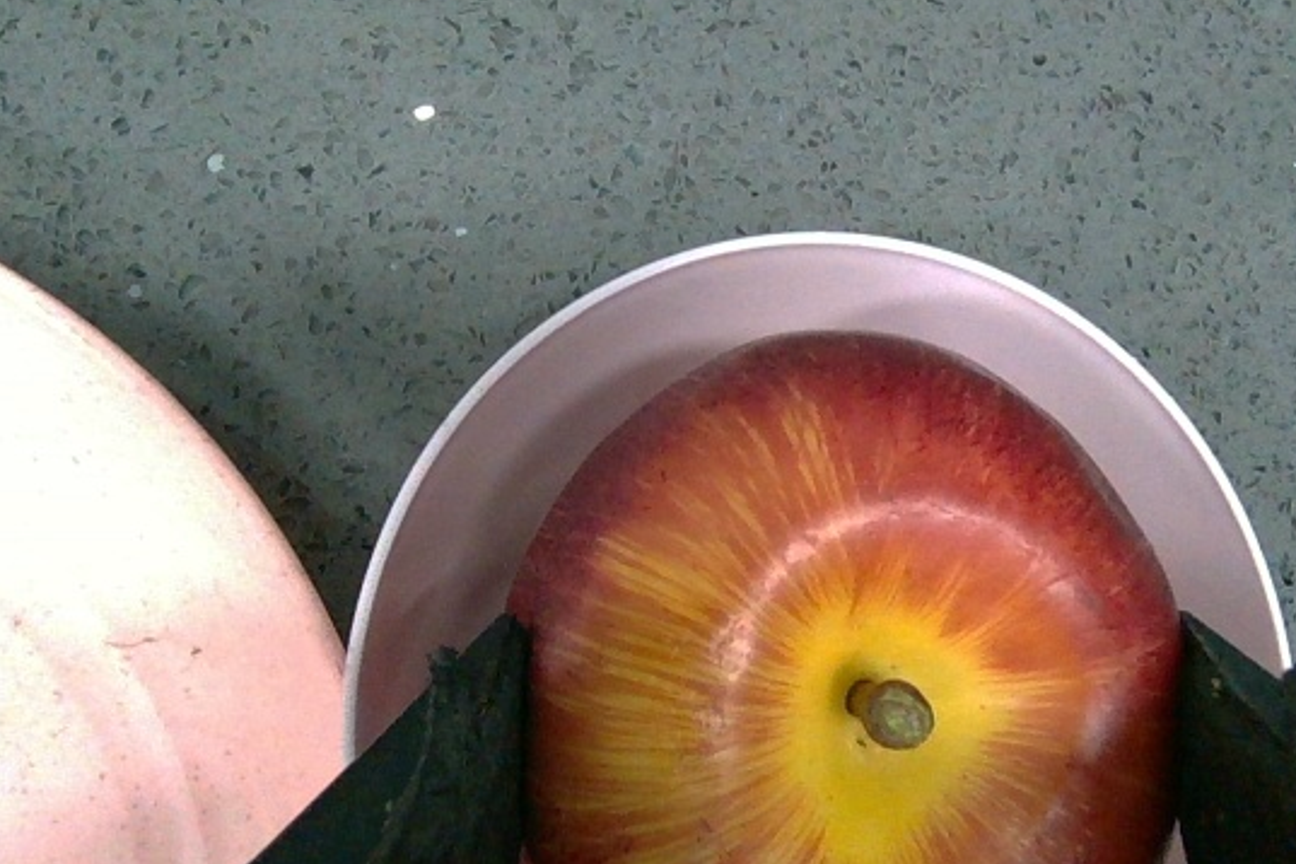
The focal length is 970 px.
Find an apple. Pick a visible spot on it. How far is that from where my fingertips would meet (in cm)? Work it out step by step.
Where the fingertips would meet: pixel (844, 653), depth ~ 10.2 cm
Apple: pixel (848, 614), depth ~ 8.8 cm
Forward = object depth - fingertip depth = 8.8 - 10.2 = -1.4 cm
Right of the fingertips ~ -0.1 cm
Down from the fingertips ~ -0.6 cm
Straight-line distance = sqrt(forward**2 + right**2 + down**2) = sqrt((-1.4)**2 + (-0.1)**2 + (-0.6)**2) = 1.5 cm
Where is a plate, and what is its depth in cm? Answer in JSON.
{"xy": [155, 638], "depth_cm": 12.9}
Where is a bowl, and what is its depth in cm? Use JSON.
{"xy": [503, 452], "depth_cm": 11.7}
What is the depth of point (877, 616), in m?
0.088
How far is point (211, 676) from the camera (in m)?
0.127
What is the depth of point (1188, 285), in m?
0.195
